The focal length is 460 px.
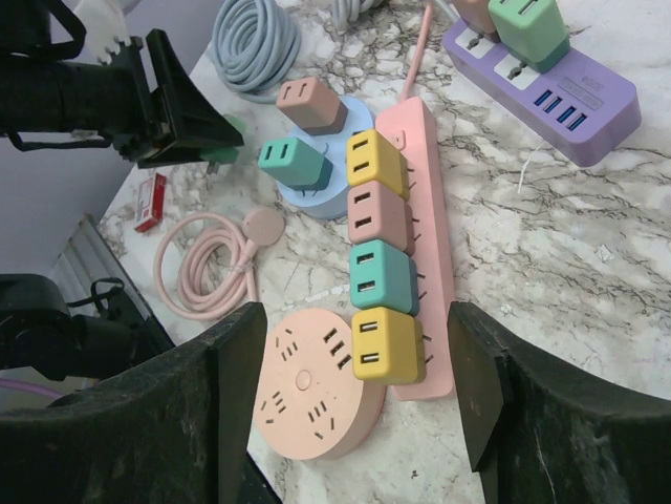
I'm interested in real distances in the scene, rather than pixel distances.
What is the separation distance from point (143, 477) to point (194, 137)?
1.298 ft

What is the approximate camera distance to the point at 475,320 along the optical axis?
118 mm

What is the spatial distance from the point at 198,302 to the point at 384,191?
252 millimetres

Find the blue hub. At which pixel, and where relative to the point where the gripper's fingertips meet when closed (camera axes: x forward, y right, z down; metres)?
(327, 202), offset (0.229, -0.013, -0.060)

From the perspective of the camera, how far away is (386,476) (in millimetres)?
302

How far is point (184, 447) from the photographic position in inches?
3.35

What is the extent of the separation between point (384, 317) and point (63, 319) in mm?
333

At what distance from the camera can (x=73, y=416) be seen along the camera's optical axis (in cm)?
6.4

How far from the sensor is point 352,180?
0.999 feet

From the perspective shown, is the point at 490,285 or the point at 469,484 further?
the point at 490,285

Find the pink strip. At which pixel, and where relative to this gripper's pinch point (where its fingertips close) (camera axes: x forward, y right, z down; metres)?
(432,210), offset (0.164, 0.060, -0.048)

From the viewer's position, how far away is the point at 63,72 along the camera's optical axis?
1.199 ft

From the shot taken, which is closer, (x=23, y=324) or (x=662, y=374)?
(x=662, y=374)

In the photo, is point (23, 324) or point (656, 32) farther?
point (23, 324)

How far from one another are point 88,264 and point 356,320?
53.3 centimetres

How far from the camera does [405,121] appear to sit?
1.160ft

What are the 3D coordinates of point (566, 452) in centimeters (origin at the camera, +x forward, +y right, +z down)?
(5.8, 3.1, 2.7)

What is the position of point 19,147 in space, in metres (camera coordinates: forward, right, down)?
(0.407, -0.265, -0.088)

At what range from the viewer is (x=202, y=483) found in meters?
0.09
